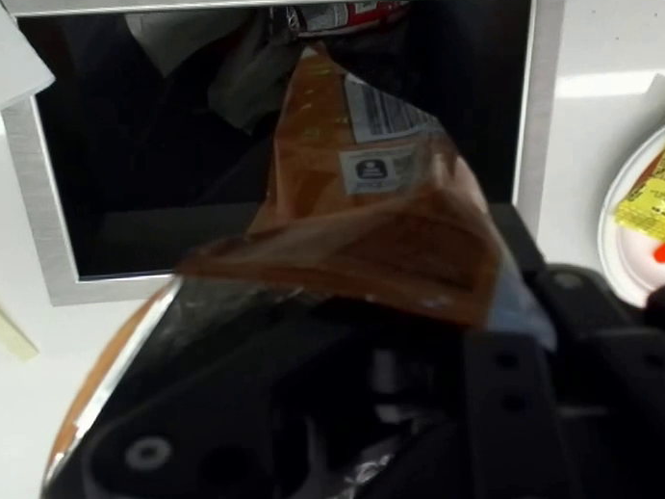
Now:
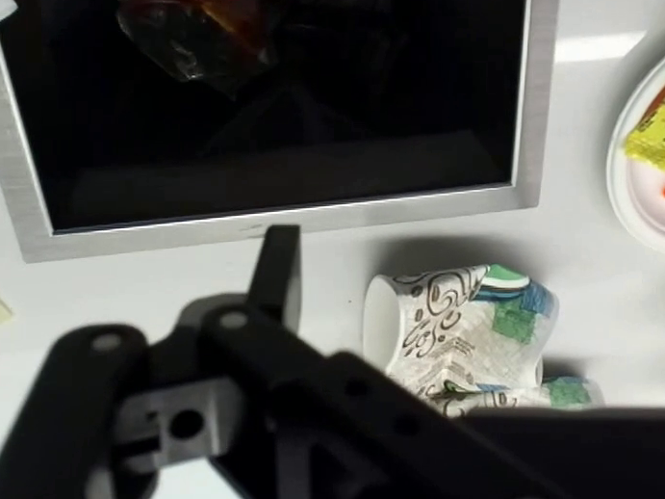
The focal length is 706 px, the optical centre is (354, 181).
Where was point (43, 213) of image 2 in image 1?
[71, 261]
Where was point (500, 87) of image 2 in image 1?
[499, 155]
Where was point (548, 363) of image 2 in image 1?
hidden
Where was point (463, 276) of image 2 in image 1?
hidden
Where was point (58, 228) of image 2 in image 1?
[84, 275]
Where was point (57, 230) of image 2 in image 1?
[83, 277]
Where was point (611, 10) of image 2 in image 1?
[604, 89]
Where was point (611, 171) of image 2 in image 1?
[602, 237]
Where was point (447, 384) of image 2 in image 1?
hidden
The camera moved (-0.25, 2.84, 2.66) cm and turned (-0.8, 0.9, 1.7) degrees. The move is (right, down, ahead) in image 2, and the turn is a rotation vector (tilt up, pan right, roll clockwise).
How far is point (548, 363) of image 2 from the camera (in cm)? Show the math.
Same point in image 1: hidden, so can't triangulate
Estimated depth: about 48.2 cm
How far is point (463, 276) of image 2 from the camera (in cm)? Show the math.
Same point in image 1: hidden, so can't triangulate
Estimated depth: about 39.2 cm
